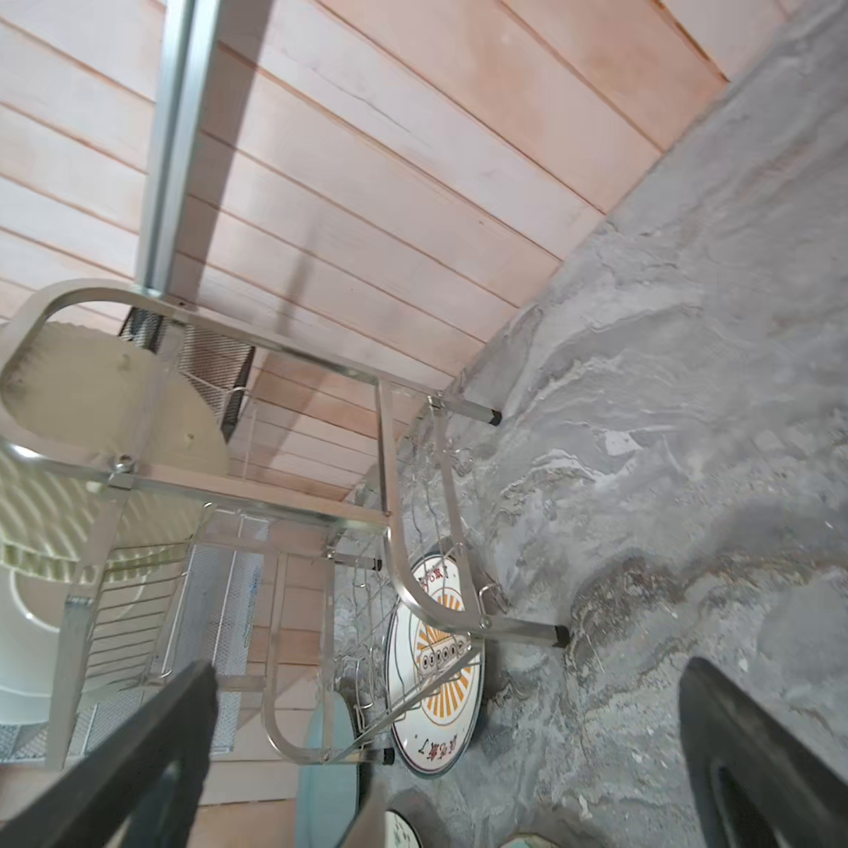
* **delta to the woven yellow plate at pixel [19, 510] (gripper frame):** 243 mm to the left; 74 mm down; 151 mm forward
